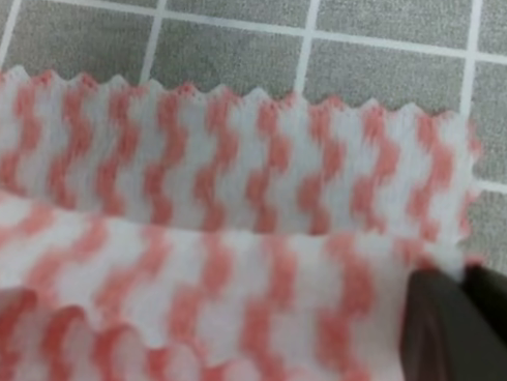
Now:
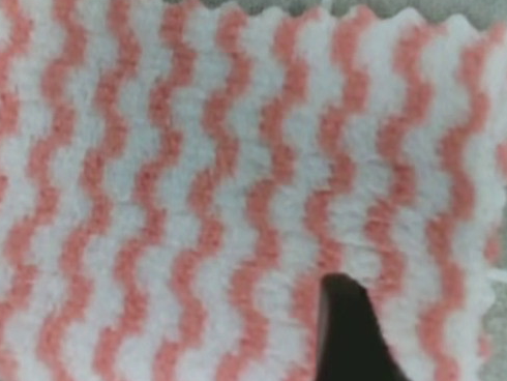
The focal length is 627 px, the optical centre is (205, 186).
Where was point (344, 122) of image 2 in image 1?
[317, 184]
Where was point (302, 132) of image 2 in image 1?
[281, 192]
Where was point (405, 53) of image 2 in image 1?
[369, 124]
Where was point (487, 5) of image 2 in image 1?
[440, 83]
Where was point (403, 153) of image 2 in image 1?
[370, 212]
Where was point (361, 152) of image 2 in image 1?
[334, 211]
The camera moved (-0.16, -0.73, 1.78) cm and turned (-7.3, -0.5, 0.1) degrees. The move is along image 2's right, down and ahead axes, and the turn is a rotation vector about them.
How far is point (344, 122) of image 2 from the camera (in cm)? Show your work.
Match in image 1: (317, 184)
Lens distortion: small
With the camera's turn undone = (317, 184) rotated by (7.3, 0.5, -0.1) degrees = (324, 103)
Disparity in x = 324 - 344 = -20 px
Pixels from centre = 324 - 205 = 119 px
Depth = (focal length * move right - pixels from centre * move ahead) / disparity = (627 * (-0.16) - 119 * 1.78) / (-20) = (-100.32 - 211.82) / (-20) = -312.14 / (-20) = 15.6 cm
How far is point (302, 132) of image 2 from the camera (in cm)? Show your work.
Match in image 1: (281, 192)
Lens distortion: small
With the camera's turn undone = (281, 192) rotated by (7.3, 0.5, -0.1) degrees = (287, 112)
Disparity in y = 112 - 132 = -20 px
Pixels from centre = 112 - 186 = -74 px
Depth = (focal length * move down - pixels from centre * move ahead) / disparity = (627 * (-0.73) - (-74) * 1.78) / (-20) = (-457.71 - (-131.72)) / (-20) = -325.99 / (-20) = 16.3 cm
